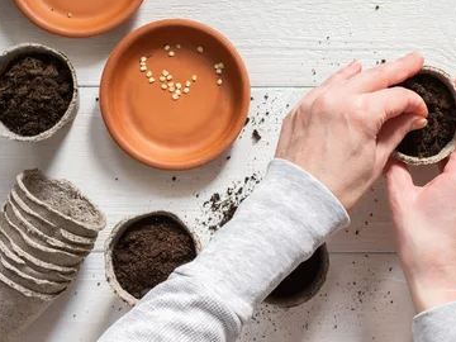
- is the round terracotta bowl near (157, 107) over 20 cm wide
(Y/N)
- N
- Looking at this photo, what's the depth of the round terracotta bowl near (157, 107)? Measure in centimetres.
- 81.0 cm
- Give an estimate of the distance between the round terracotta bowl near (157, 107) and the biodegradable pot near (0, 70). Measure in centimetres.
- 11.6 cm
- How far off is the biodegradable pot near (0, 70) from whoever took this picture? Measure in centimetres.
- 78.0 cm
